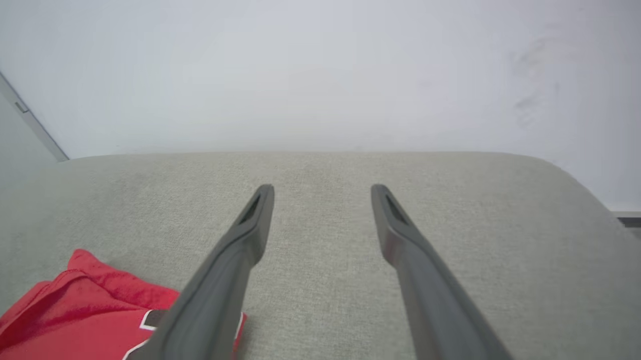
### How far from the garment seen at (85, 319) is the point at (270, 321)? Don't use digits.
six inches

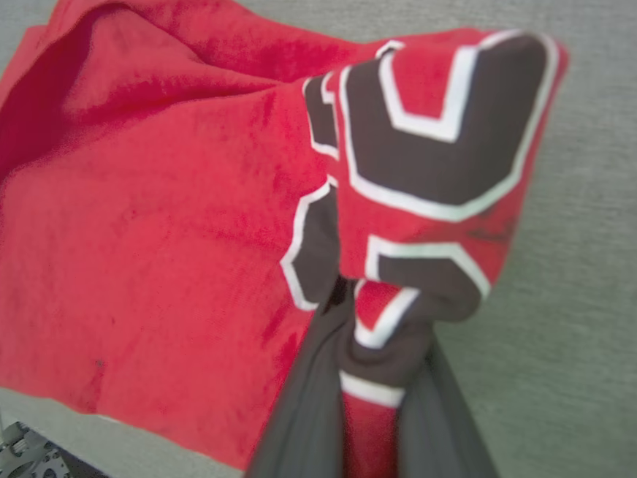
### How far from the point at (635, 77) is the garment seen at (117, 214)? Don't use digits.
eight inches

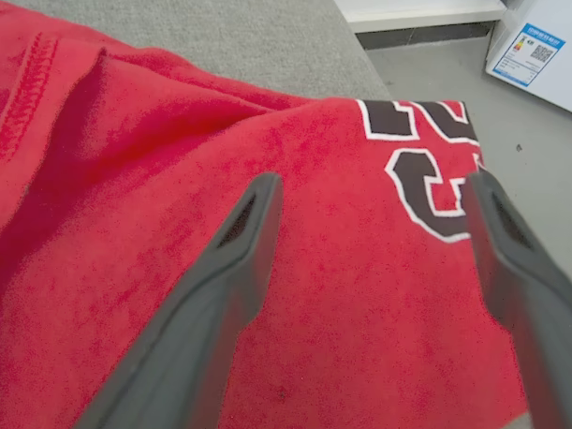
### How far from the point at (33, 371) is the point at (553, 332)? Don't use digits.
five inches

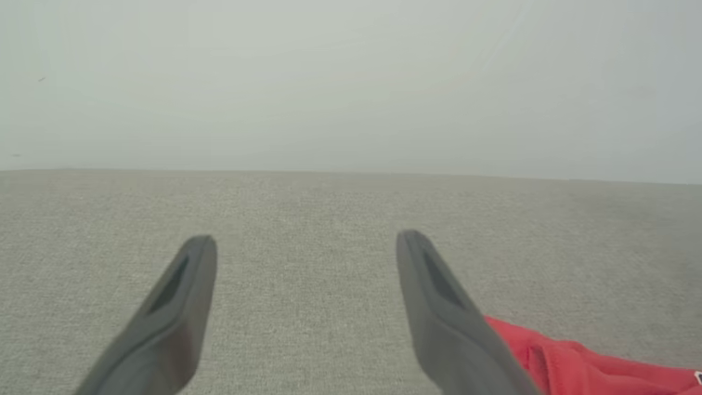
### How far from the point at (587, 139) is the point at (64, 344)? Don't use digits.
twenty-nine inches

